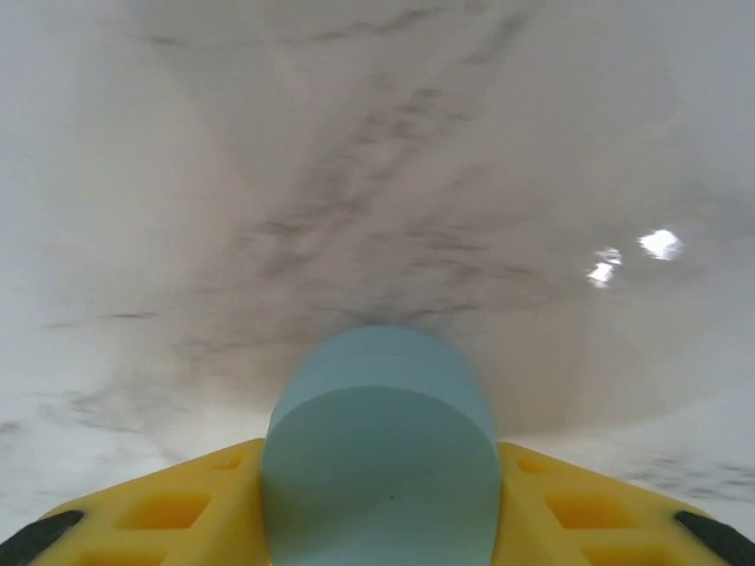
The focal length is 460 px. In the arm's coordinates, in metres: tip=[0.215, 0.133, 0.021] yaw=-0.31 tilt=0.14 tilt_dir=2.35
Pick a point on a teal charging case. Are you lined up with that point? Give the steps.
Teal charging case: at (378, 466)
Going straight down, the gripper lands at: (384, 458)
Gap right in the image ≈ 0.001 m
Gap up in the image ≈ 0.012 m
Image right, in the arm's axes = (cos(yaw), sin(yaw)) = (cos(-0.31), sin(-0.31)) = (0.952, -0.305)
Image up, in the arm's axes = (-sin(yaw), cos(yaw)) = (0.305, 0.952)
Move = gap right × image right + gap up × image up = 0.001 × (0.952, -0.305) + 0.012 × (0.305, 0.952) = (0.005, 0.011) m
New position = tip + move = (0.215, 0.133) + (0.005, 0.011) = (0.220, 0.144) m
Length of the move = √(0.005² + 0.011²) = 0.012 m
Lined up (within 0.02 m)? 0.012 < 0.02, so yes
